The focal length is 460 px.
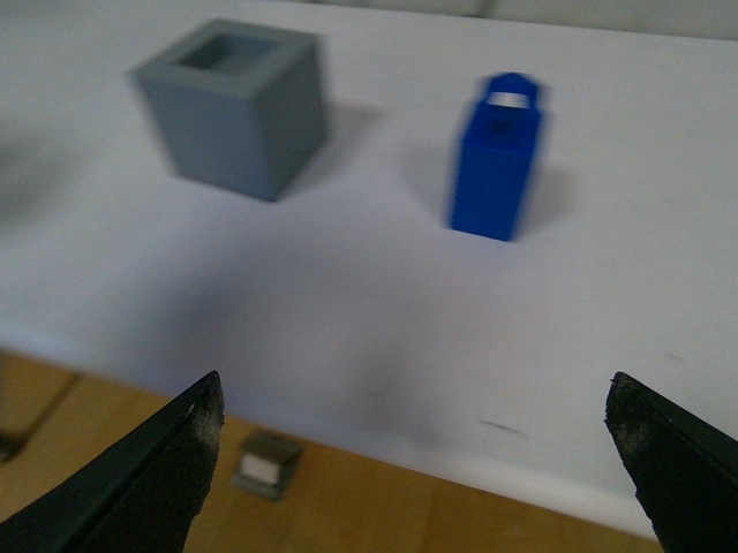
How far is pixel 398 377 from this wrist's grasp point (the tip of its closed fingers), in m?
0.147

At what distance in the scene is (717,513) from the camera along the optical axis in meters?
0.072

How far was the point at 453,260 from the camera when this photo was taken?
0.299 meters

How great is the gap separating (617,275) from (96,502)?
301 millimetres

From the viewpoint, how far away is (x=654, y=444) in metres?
0.085

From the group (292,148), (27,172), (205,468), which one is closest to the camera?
(205,468)

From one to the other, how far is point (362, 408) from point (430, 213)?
15.6cm

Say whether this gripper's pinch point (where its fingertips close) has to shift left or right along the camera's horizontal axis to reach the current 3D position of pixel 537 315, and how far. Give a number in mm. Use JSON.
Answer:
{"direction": "right", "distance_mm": 92}

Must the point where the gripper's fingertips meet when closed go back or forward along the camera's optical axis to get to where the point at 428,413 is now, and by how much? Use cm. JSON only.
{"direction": "forward", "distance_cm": 13.0}

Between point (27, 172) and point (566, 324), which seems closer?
point (566, 324)

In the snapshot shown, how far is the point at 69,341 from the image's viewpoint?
263 mm

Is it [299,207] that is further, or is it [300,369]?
[299,207]

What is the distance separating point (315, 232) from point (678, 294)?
9.26 inches

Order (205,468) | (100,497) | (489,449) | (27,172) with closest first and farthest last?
1. (100,497)
2. (205,468)
3. (489,449)
4. (27,172)

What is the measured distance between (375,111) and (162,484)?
402 mm

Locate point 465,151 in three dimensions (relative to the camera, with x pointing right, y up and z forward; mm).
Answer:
(54, 74, 259)

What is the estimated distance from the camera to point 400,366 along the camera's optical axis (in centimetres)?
24.8

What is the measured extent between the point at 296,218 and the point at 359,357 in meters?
0.126

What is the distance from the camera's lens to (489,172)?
265mm

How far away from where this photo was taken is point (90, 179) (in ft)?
1.201

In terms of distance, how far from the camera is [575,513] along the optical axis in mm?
204

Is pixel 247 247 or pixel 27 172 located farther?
pixel 27 172

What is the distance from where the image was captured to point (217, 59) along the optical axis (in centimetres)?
32.7

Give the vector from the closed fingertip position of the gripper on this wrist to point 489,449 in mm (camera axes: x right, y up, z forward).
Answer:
(49, -57, 117)

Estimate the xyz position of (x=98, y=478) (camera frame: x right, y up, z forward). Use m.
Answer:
(-0.040, -0.029, 0.068)

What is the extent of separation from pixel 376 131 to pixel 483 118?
0.528 ft

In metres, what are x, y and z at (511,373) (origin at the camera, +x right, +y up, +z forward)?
(0.076, -0.049, 0.244)
